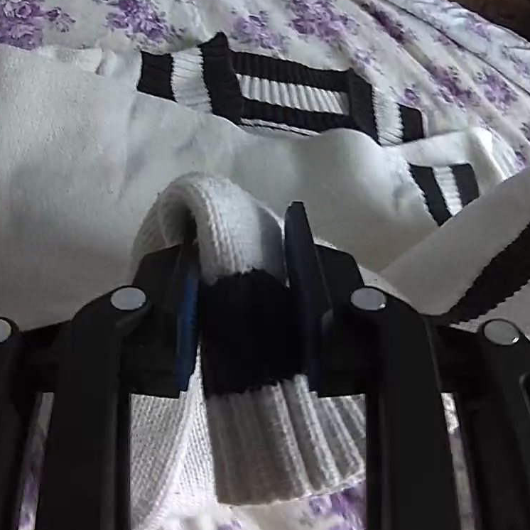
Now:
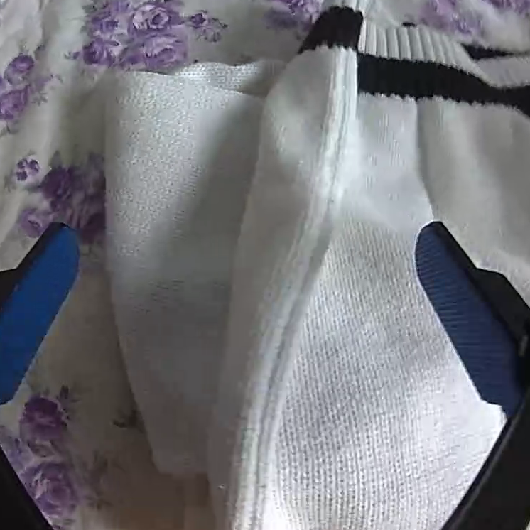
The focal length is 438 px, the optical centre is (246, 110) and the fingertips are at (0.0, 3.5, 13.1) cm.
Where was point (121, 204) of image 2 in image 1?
out of view
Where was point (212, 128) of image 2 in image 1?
[56, 92]
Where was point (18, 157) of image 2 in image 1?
out of view
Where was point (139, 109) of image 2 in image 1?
[5, 72]
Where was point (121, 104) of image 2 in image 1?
out of view
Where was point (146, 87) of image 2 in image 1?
[11, 56]
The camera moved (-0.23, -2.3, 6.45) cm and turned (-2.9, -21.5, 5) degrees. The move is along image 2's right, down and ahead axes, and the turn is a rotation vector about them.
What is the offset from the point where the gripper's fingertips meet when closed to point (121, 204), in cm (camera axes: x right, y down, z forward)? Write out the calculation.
Same point in image 1: out of view, so can't triangulate
Depth ≈ 14.5 cm
Right of the camera ≈ -4.4 cm
Down from the camera ≈ 3.3 cm
From the fingertips = (right, down, depth) - fingertips = (-4.4, 3.3, 14.5) - (0.0, 3.5, 13.1) = (-4.4, -0.2, 1.4) cm
Between the fingers? maybe
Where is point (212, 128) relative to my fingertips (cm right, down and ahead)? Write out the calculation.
Same point in image 1: (56, 92)
Lens distortion: noticeable, but triangulation still works here
Without the rotation = (56, 92) rotated by (2.9, 21.5, -5) degrees = (229, 80)
Disparity in y = 80 - 128 = -48 px
Pixels from centre = 80 - 110 = -30 px
Depth = (focal length * move down - pixels from centre * move ahead) / disparity = (438 * (-2.3) - (-30) * 6.45) / (-48) = (-1007.4 - (-193.5)) / (-48) = -813.9 / (-48) = 17.0 cm
Right of the camera = (x - centre x) * depth / focal length = (212 - 246) * 17.0 / 438 = -1.3 cm
Down from the camera = (y - centre y) * depth / focal length = (128 - 110) * 17.0 / 438 = 0.7 cm
From the fingertips = (right, down, depth) - fingertips = (-1.3, 0.7, 17.0) - (0.0, 3.5, 13.1) = (-1.3, -2.8, 3.9) cm
Between the fingers? no
